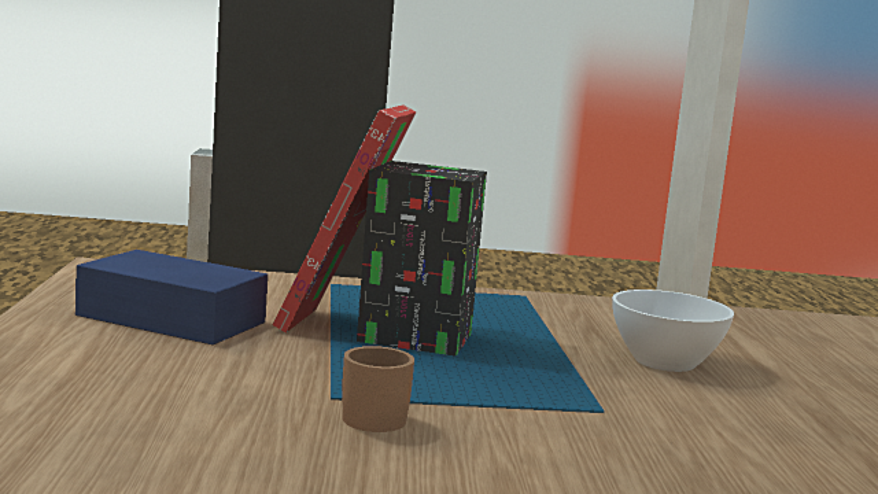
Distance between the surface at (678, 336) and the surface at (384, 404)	302 mm
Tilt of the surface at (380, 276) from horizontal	90 degrees
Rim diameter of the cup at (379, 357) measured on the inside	44 mm
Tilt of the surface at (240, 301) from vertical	0 degrees
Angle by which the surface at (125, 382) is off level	0 degrees
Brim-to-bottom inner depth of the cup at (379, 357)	45 mm
